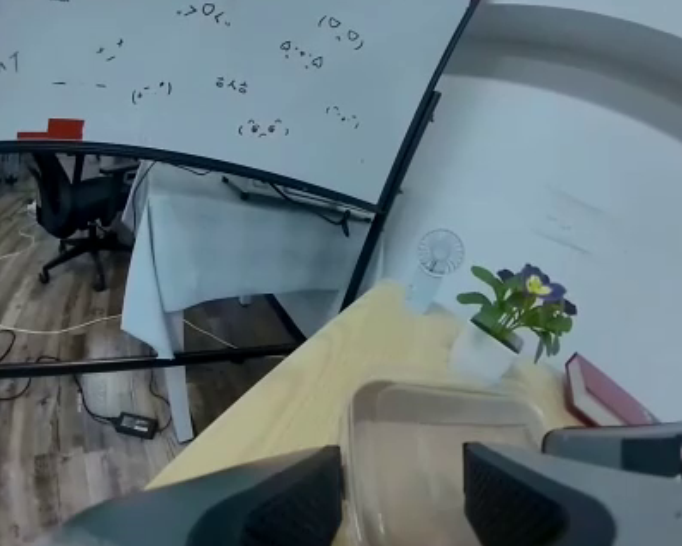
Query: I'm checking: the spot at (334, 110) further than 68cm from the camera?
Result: no
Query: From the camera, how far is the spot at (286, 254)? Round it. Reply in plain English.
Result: Roughly 62cm.
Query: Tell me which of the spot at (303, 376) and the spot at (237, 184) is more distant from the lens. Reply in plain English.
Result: The spot at (237, 184) is the more distant one.
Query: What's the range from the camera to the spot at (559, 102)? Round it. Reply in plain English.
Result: 46cm from the camera.
